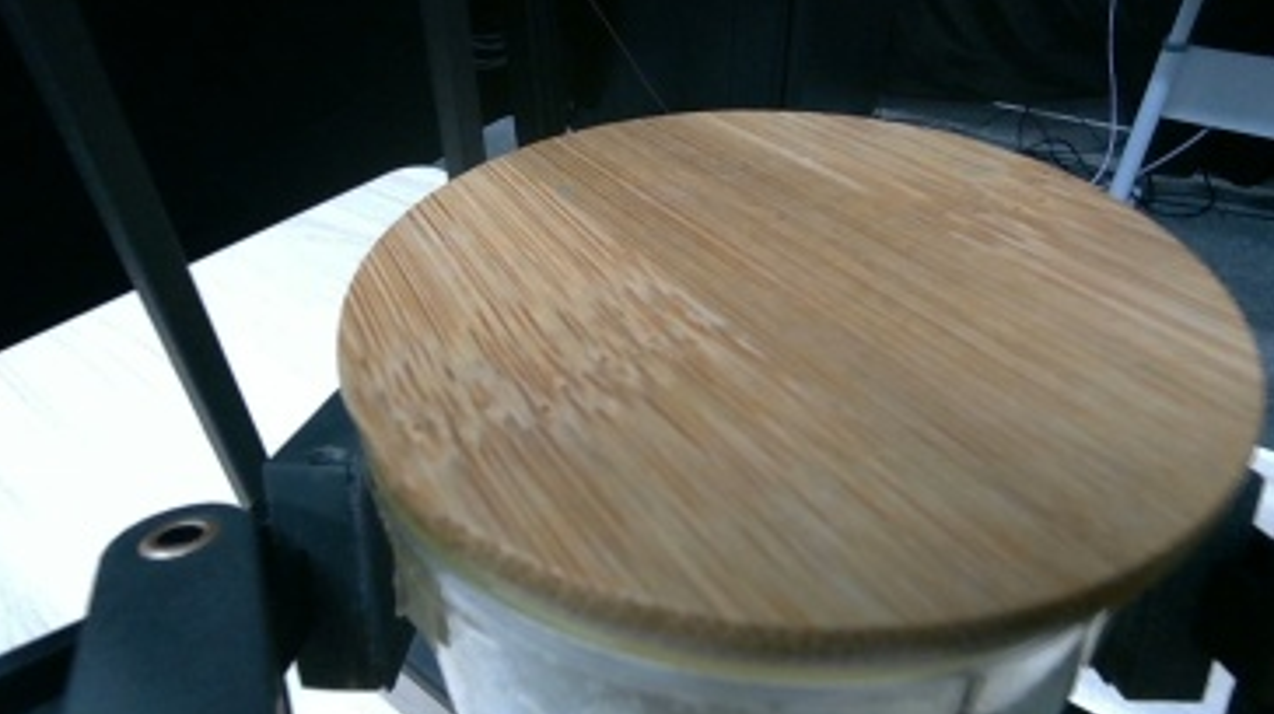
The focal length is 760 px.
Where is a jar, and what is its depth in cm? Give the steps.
Pixel: (796, 379)
Endpoints: (358, 428), (1258, 428)
Apparent span = 1258 - 358 = 900 px
Real span ≈ 7.7 cm
Distance from the camera = focal length × real span / apparent span = 760 × 7.7 / 900 = 6.5 cm
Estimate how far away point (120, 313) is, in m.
0.409
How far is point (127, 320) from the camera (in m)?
0.404
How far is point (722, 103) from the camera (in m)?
1.611
